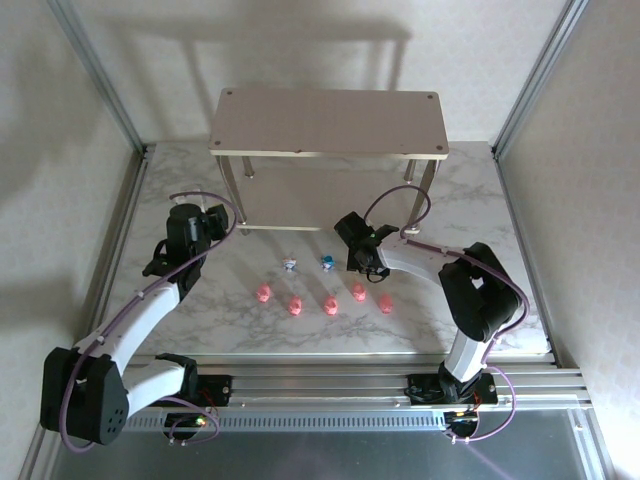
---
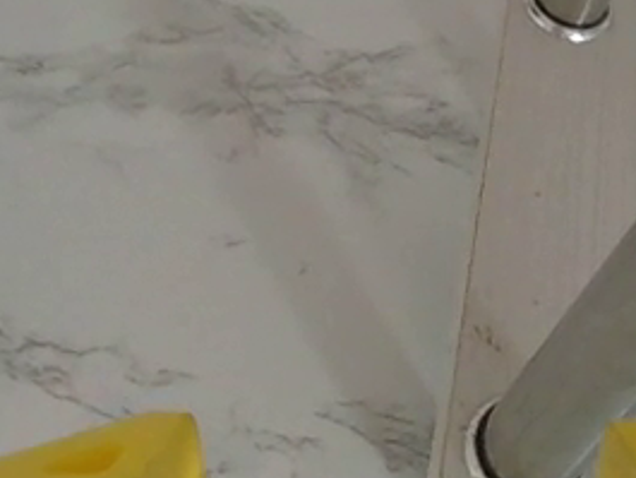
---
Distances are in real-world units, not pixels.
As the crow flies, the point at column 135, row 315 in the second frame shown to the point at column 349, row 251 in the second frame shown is 7.5 cm.
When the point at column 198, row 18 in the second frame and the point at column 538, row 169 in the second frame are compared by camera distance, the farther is the point at column 198, row 18 in the second frame.
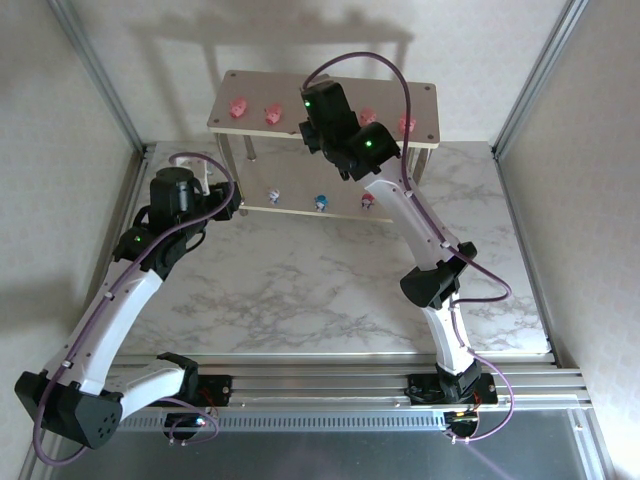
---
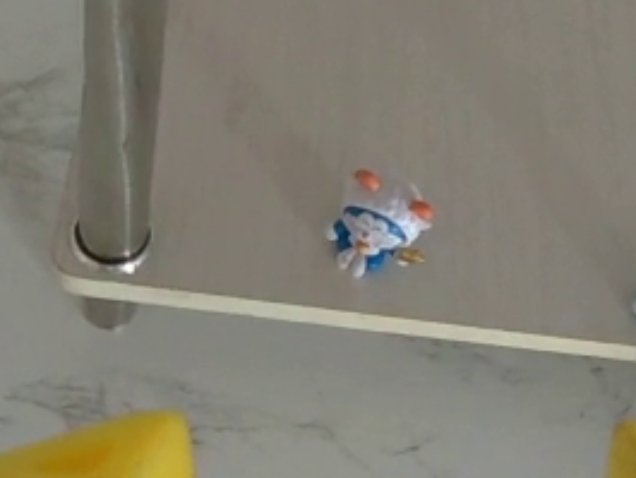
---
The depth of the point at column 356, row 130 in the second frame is 35.9 cm.
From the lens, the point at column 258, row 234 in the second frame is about 33.0 cm away.
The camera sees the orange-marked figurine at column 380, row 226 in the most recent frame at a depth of 34.1 cm.
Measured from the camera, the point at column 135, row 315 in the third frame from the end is 30.9 cm away.
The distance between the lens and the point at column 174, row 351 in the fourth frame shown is 41.2 cm.
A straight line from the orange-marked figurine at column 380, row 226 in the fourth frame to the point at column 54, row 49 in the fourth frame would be 21.8 cm long.
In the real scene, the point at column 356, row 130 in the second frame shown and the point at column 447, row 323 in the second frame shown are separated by 8.5 cm, point to point.
